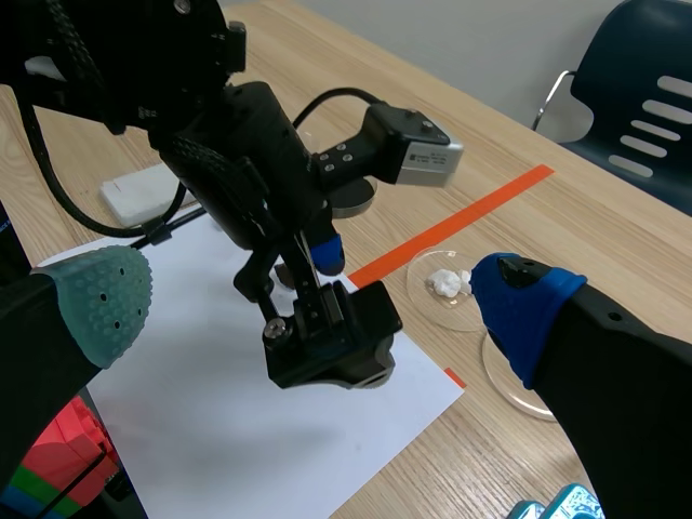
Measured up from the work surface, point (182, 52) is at 23 centimetres.
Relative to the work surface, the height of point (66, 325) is 22 centimetres.
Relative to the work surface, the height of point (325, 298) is 14 centimetres.
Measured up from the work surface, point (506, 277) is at 22 centimetres.
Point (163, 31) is 24 centimetres above the work surface.
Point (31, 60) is 22 centimetres above the work surface.
